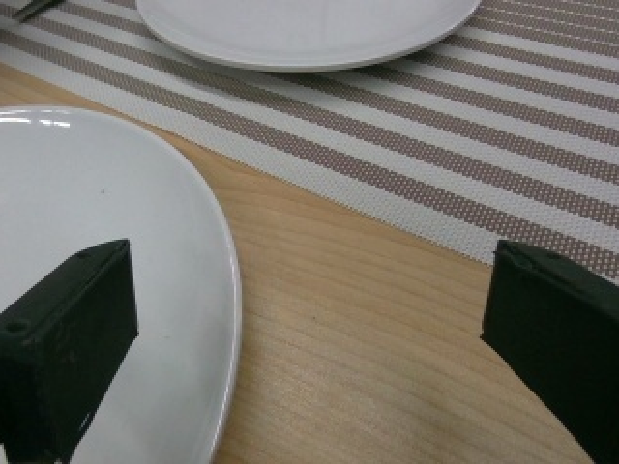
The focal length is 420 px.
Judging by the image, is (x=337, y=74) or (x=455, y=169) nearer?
(x=455, y=169)

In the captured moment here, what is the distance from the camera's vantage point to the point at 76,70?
224 mm

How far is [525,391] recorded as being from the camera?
127 mm

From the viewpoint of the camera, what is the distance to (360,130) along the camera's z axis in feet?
0.633

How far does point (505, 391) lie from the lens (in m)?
0.127

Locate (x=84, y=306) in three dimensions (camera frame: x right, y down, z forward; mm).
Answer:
(-38, 12, 67)

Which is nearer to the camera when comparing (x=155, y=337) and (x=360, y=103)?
(x=155, y=337)

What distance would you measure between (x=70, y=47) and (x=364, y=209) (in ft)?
0.678

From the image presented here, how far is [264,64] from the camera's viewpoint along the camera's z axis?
0.192 m

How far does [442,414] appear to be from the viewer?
0.402 feet

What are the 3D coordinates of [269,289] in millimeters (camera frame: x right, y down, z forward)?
(-14, 20, 145)

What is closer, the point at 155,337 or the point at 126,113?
the point at 155,337

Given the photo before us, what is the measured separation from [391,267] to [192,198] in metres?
0.073

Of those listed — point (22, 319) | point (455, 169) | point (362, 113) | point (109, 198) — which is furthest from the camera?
point (362, 113)

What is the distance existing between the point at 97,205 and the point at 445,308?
0.130 m

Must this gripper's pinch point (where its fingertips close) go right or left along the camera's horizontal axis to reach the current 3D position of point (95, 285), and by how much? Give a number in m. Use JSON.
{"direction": "left", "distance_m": 0.036}

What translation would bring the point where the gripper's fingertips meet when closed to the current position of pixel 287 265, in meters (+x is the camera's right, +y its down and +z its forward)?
(-0.007, 0.004, 0.038)

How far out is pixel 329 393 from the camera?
12.5 cm

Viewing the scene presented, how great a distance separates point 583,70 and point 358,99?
0.367ft

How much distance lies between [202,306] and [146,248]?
3.6 centimetres

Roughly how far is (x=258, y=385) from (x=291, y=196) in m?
0.076

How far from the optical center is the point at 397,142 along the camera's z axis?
7.41 inches

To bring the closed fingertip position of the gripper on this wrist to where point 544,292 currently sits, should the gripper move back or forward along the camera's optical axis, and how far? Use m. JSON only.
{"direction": "back", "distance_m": 0.035}

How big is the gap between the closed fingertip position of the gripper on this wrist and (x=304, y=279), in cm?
3.6

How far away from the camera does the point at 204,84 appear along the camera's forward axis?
21.5 centimetres

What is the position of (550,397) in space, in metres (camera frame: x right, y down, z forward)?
(0.043, 0.030, 0.079)

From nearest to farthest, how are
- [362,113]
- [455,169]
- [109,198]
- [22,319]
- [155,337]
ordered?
[22,319] → [155,337] → [109,198] → [455,169] → [362,113]
